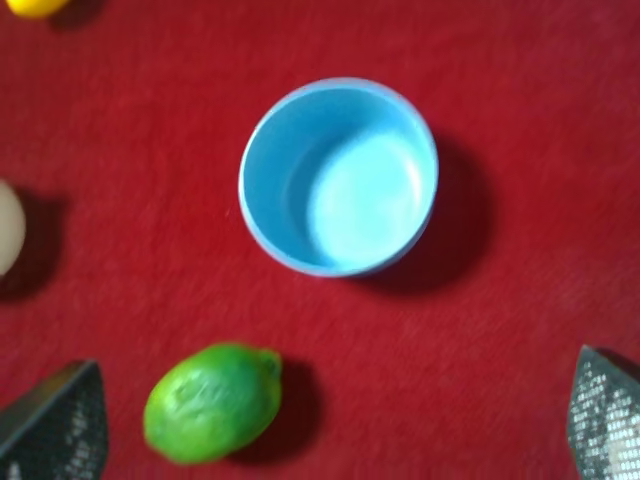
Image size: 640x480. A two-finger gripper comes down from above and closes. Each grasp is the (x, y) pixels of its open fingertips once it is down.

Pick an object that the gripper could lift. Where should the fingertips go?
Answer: [[279, 285], [340, 170]]

